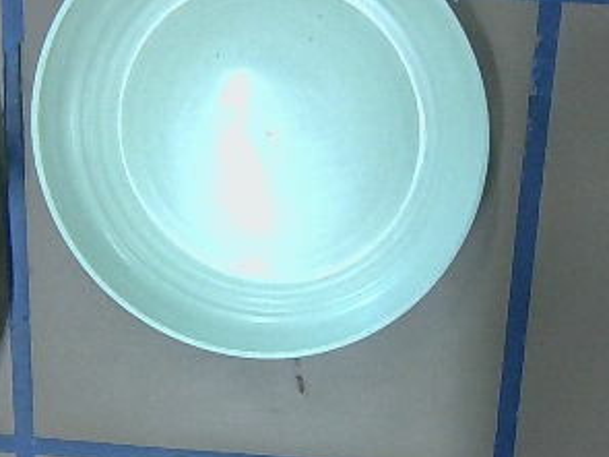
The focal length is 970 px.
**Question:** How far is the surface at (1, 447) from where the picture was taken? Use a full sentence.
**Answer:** The estimated depth of the surface at (1, 447) from the camera is 50.3 centimeters.

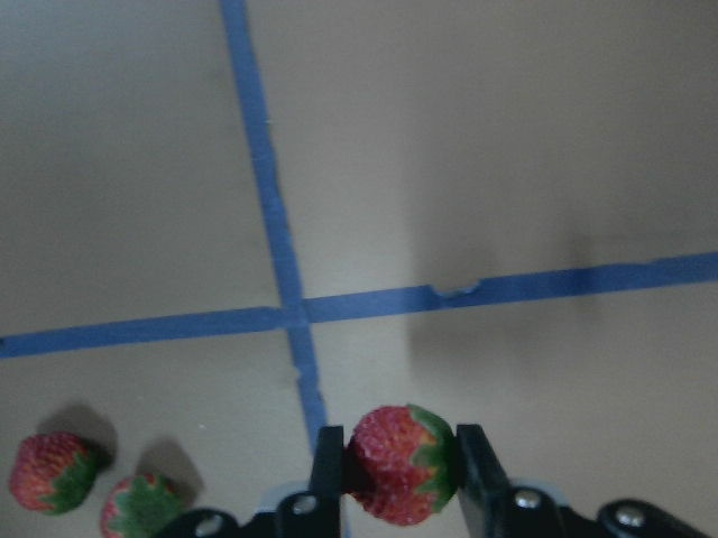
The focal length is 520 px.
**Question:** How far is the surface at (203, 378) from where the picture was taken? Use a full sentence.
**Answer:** The estimated depth of the surface at (203, 378) from the camera is 21.5 centimeters.

